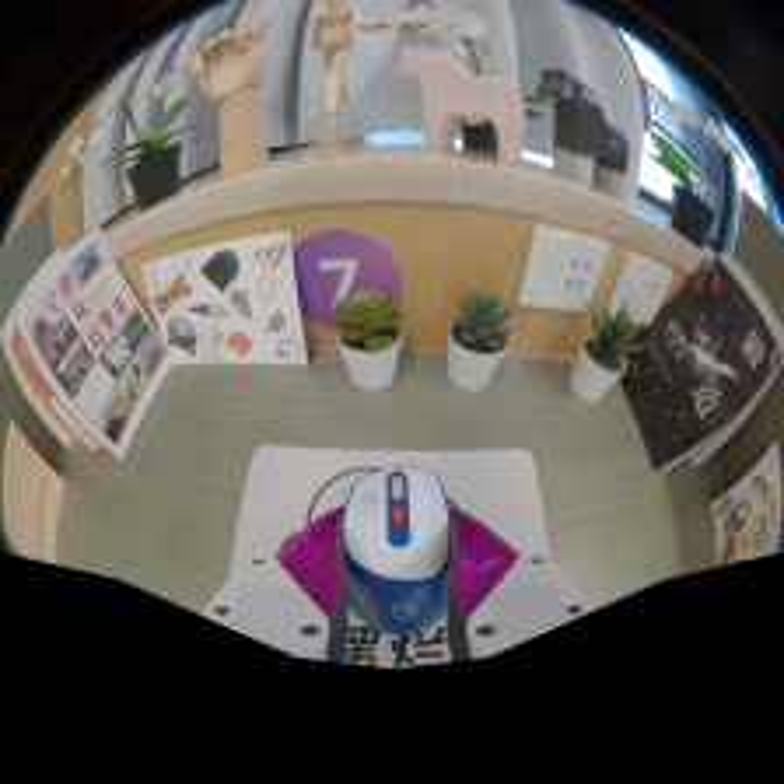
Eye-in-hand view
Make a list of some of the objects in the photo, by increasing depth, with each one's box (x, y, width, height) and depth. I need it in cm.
- white wall socket: [518, 228, 91, 84]; 24.9 cm
- potted succulent plant: [336, 287, 66, 105]; 26.4 cm
- purple round sign: [294, 231, 108, 98]; 26.8 cm
- potted succulent plant: [448, 294, 66, 98]; 27.7 cm
- potted succulent plant: [570, 304, 67, 98]; 27.8 cm
- magazine: [144, 231, 164, 133]; 28.6 cm

